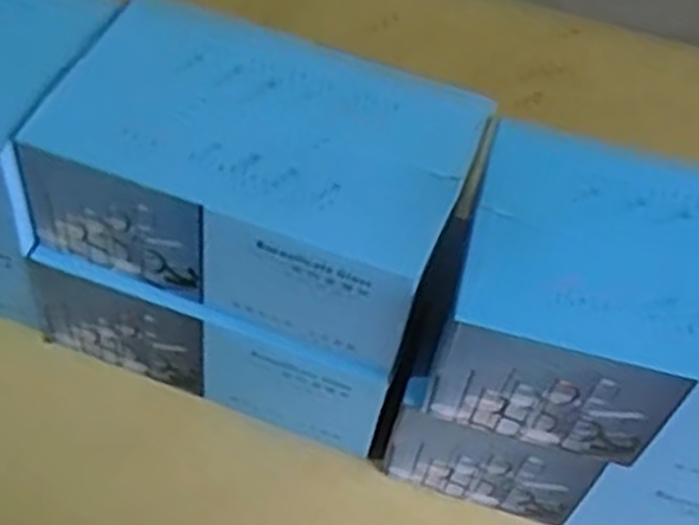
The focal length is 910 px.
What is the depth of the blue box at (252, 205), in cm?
70.2
